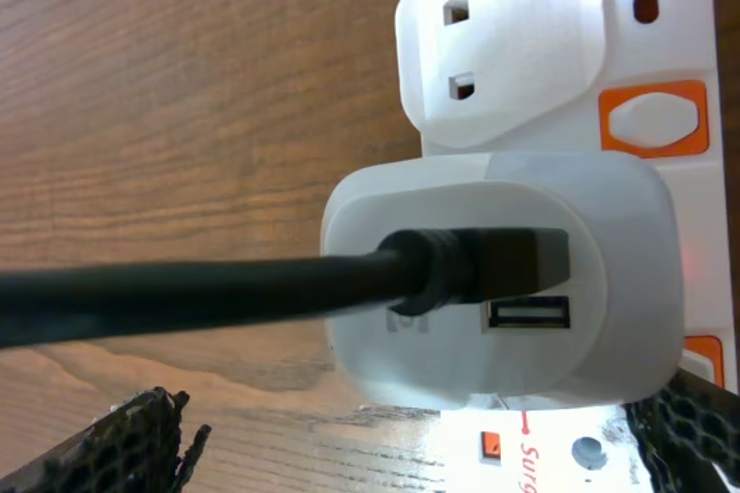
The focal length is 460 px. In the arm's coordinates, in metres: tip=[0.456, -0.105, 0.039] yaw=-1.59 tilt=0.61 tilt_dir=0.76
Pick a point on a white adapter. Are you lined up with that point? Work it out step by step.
White adapter: at (574, 345)
Going straight down, the gripper lands at: (386, 416)
Offset right in the picture ≈ 0.037 m
Offset up in the picture ≈ 0.021 m
Picture right, in the arm's axes = (cos(yaw), sin(yaw)) = (cos(-1.59), sin(-1.59)) = (-0.019, -1.000)
Picture up, in the arm's axes = (-sin(yaw), cos(yaw)) = (1.000, -0.019)
Move = offset right · picture right + offset up · picture up = 0.037 · (-0.019, -1.000) + 0.021 · (1.000, -0.019) = (0.020, -0.037) m
Target = tip + move = (0.456, -0.105) + (0.020, -0.037) = (0.476, -0.142) m
Length of the move = √(0.020² + (-0.037)²) = 0.042 m
Lined up (within 0.02 m)? 0.042 ≥ 0.02, so no
